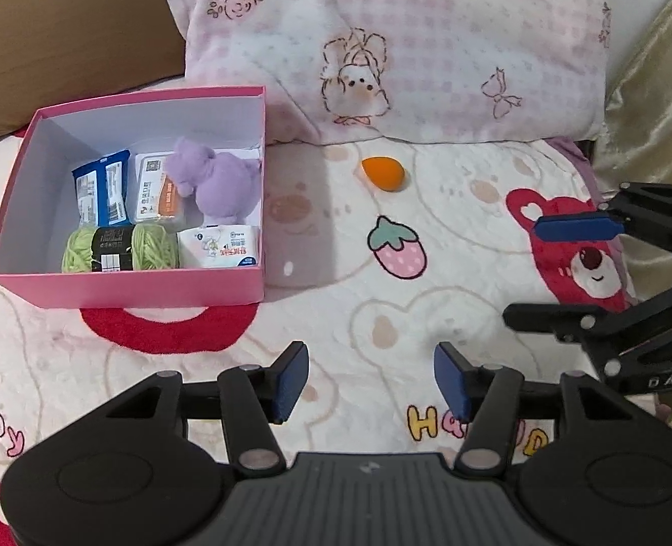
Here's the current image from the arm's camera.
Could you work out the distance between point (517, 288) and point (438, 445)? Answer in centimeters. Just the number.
21.8

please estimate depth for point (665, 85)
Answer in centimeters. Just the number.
52.7

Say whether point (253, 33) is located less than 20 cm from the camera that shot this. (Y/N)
N

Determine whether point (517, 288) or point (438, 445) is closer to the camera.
point (438, 445)

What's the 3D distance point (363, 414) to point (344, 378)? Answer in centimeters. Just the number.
4.1

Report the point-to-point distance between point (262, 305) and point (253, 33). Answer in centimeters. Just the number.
30.7

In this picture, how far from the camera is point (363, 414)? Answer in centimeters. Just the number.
35.2

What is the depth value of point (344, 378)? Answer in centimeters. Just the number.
36.6

